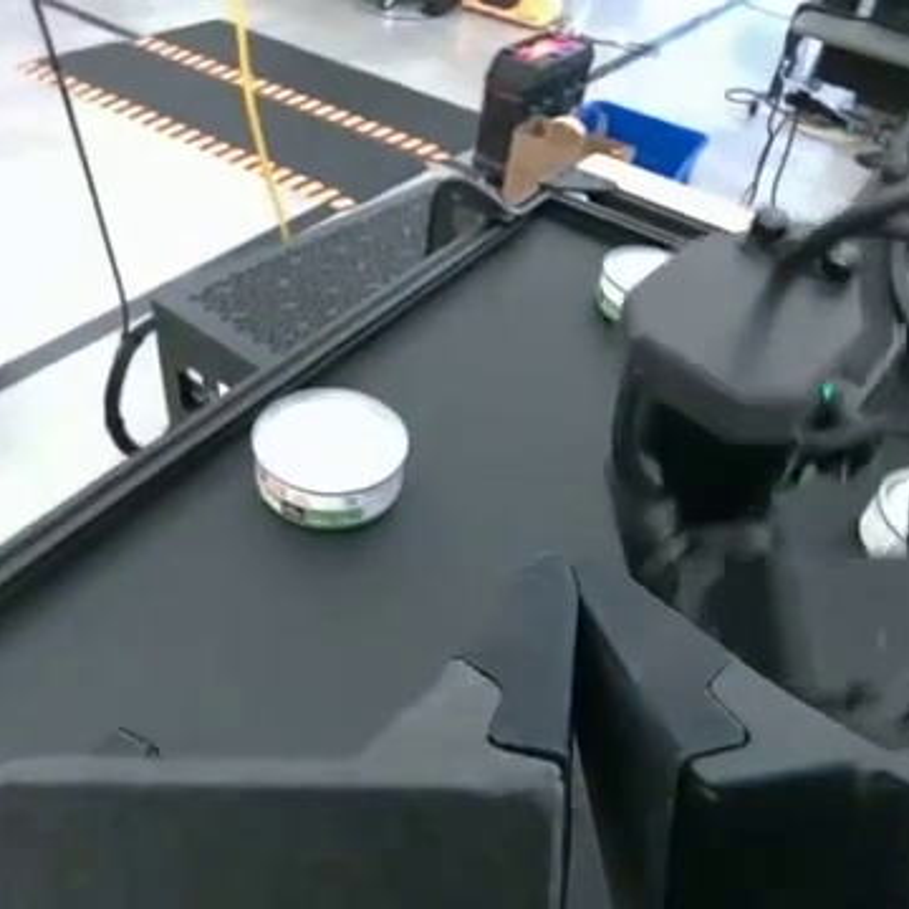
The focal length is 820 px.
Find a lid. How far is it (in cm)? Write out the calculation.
Pixel: (326, 433)
Opposite edges: (253, 441), (407, 441)
Span in pixels = 407 - 253 = 154 px
Real span ~ 8.5 cm
Distance from the camera = focal length * real span / span in pixels = 820 * 8.5 / 154 = 45.3 cm
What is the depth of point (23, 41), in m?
3.137
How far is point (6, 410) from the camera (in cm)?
170.0
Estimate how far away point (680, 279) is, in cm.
23.6
